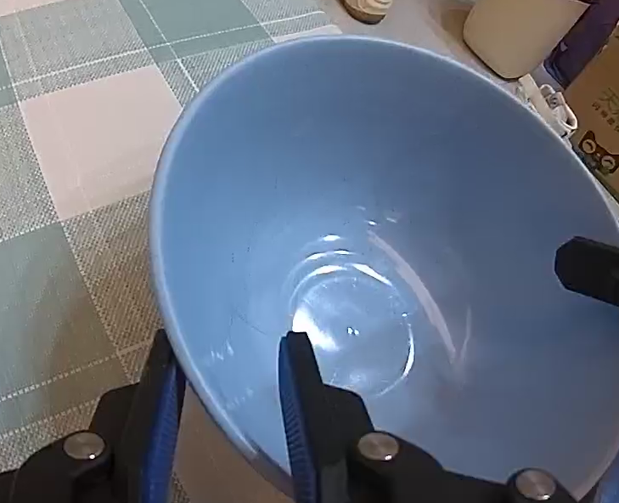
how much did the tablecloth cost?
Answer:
can't tell from the photo
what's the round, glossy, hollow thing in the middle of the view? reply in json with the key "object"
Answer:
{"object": "bowl"}
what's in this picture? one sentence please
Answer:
a robot gripper is at the rim of a shiny blue bowl, above a table with a checkered cloth, with a few other items in the background.
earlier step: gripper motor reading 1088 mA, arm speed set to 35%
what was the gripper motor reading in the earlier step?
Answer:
the gripper motor reading was 1088 mA.
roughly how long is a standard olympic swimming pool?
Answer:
50 metres
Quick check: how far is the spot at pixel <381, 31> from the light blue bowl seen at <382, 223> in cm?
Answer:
128.7 cm
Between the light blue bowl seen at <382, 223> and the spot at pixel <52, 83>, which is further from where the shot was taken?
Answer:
The spot at pixel <52, 83>
